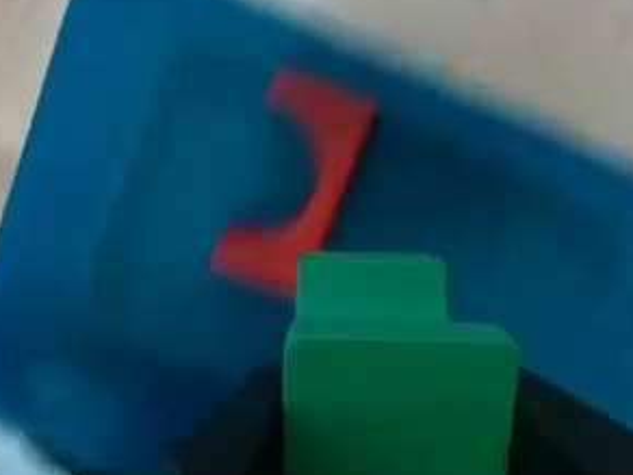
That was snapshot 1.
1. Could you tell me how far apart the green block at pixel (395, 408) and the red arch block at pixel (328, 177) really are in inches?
4.3
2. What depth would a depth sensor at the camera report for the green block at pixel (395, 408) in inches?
3.5
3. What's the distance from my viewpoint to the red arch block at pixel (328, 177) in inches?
7.5
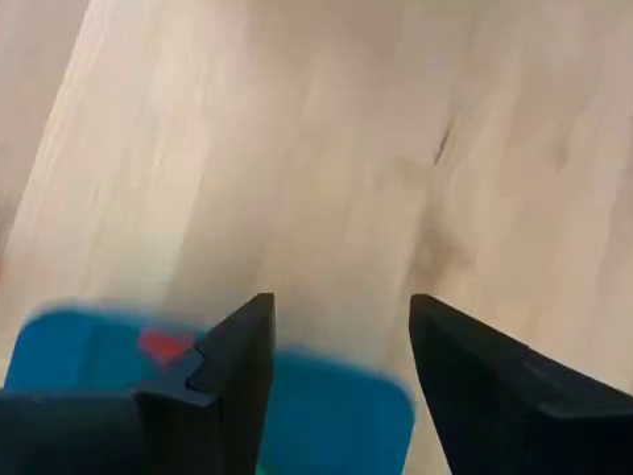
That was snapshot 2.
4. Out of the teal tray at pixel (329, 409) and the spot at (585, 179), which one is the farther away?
spot at (585, 179)
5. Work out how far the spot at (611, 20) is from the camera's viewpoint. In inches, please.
12.9
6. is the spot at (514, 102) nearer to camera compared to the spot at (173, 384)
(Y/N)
N.
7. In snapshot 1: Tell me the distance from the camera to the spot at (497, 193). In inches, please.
8.0
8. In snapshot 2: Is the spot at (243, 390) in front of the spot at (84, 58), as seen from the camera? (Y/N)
Y.
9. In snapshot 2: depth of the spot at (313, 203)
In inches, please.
10.7
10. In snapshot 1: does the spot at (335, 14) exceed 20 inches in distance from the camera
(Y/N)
N.
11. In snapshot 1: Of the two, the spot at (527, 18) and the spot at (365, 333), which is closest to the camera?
spot at (365, 333)
